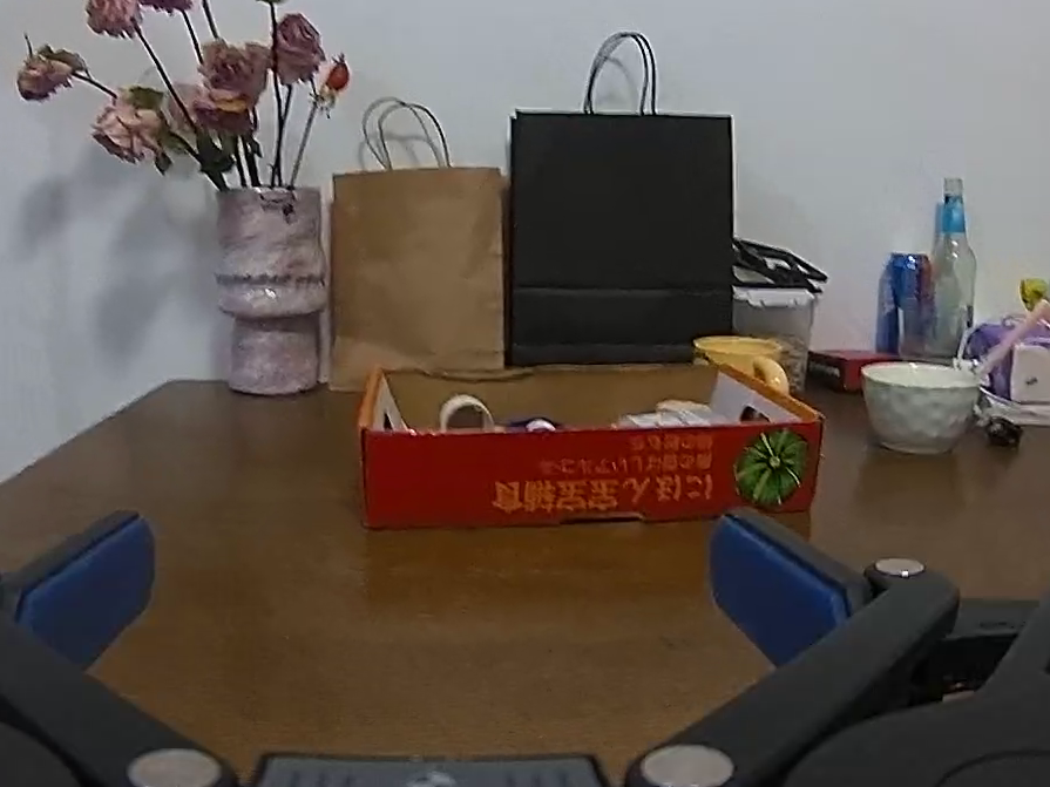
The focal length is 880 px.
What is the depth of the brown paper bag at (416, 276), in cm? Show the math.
True span ≈ 21.2 cm
Edges: (330, 278), (504, 275)
Span in the image = √((504 − 330)² + (278 − 275)²) = 174 px
Depth = focal length × true span ÷ span in the image = 880 × 21.2 ÷ 174 = 107.2 cm
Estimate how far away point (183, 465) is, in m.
0.73
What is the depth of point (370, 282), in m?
1.04
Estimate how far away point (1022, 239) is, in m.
1.04
